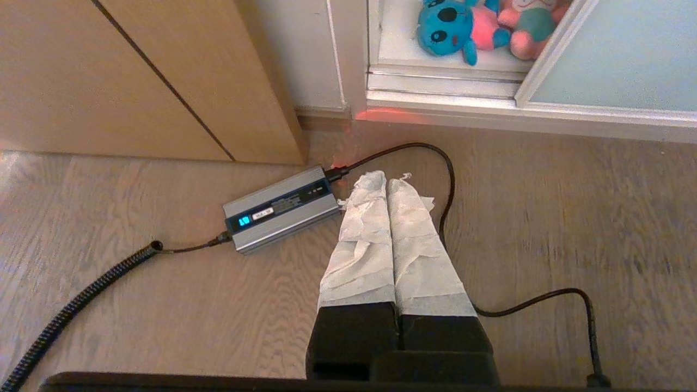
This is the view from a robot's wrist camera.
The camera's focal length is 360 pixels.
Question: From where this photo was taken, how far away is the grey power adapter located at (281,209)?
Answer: 71.8 centimetres

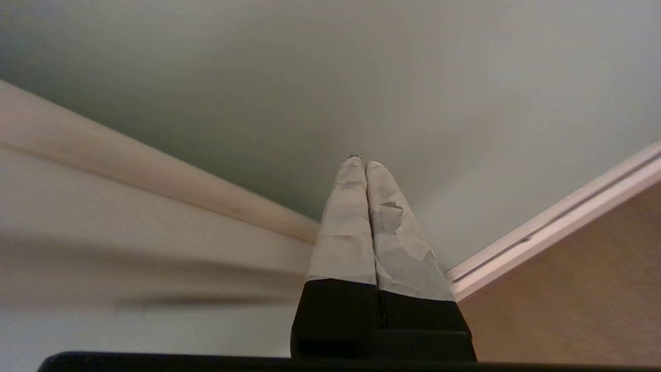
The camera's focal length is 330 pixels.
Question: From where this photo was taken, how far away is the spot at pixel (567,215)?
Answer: 65.4 centimetres

